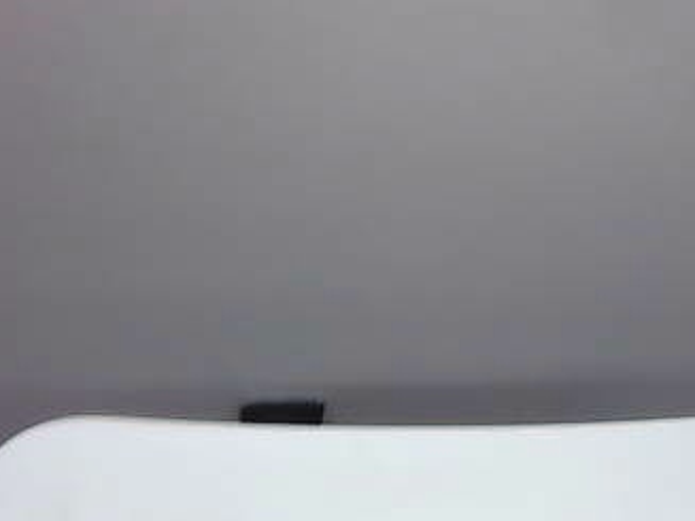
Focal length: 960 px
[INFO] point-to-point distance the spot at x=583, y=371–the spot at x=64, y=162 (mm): 557
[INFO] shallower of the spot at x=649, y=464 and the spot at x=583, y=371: spot at x=649, y=464
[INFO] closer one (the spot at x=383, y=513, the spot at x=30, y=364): spot at x=383, y=513
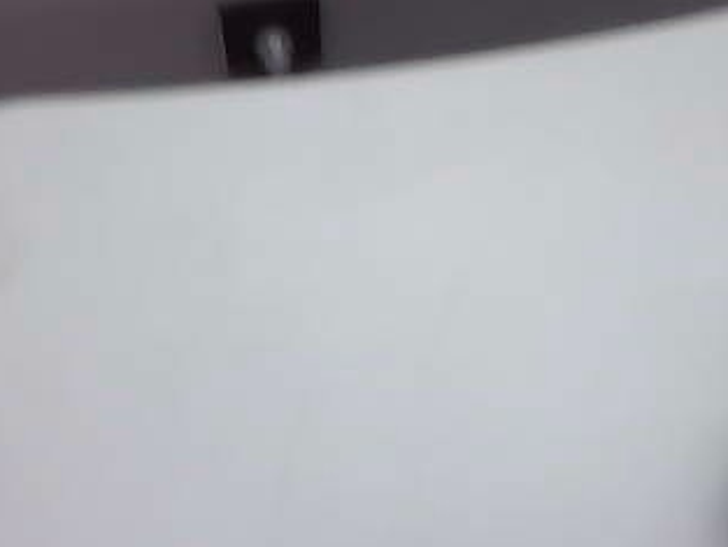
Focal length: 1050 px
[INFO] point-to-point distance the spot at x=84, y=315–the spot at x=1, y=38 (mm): 531
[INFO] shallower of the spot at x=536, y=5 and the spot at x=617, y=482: spot at x=617, y=482
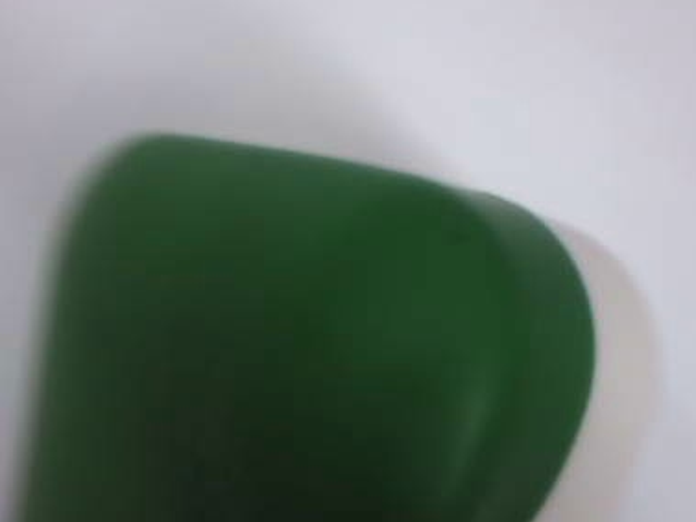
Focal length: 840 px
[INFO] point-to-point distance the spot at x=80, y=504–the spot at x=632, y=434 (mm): 114
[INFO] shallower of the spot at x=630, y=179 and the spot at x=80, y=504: spot at x=80, y=504
